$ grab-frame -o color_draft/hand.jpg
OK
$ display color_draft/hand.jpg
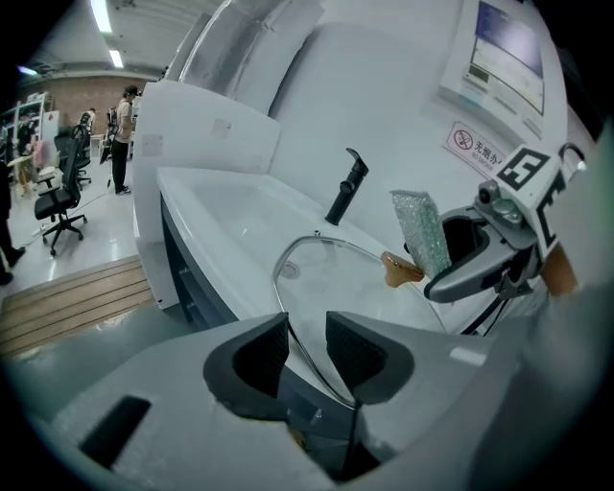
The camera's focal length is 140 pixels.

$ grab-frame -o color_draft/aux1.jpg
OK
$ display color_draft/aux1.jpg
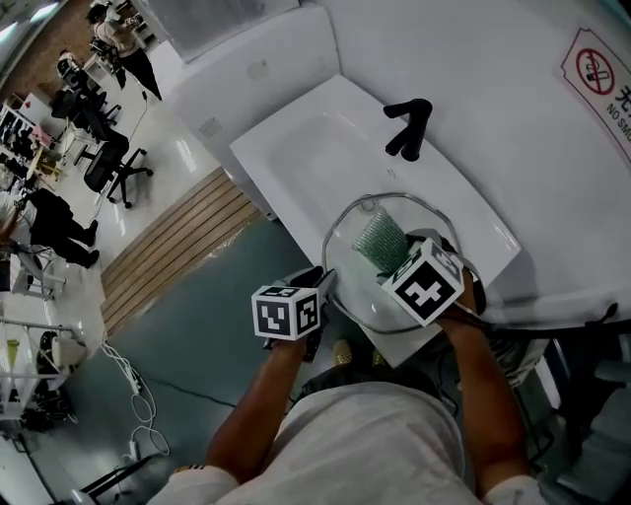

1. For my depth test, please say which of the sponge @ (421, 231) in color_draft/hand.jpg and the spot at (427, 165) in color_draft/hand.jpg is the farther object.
The more distant is the spot at (427, 165) in color_draft/hand.jpg.
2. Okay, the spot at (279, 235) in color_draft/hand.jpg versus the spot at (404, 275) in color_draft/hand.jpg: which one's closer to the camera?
The spot at (404, 275) in color_draft/hand.jpg is the nearer one.
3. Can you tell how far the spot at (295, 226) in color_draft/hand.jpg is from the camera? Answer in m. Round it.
Close to 0.41 m.
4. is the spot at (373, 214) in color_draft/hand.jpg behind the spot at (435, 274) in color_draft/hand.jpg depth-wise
yes
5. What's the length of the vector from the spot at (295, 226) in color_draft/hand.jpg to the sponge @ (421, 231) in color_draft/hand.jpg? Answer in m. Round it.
Roughly 0.33 m.
